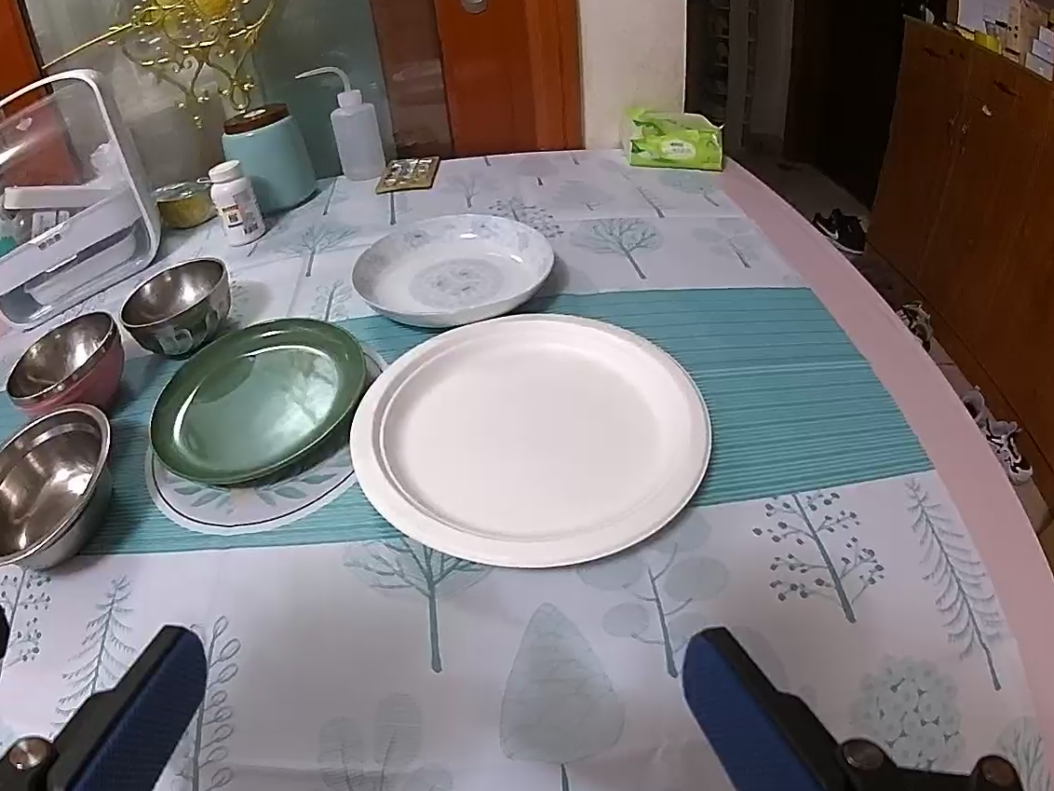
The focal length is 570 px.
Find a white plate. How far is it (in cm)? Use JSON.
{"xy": [527, 439], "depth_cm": 36.6}
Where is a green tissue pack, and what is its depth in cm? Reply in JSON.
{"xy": [656, 140], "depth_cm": 63.7}
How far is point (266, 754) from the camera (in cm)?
25.5
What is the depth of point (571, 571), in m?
0.304
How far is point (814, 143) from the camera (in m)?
2.317
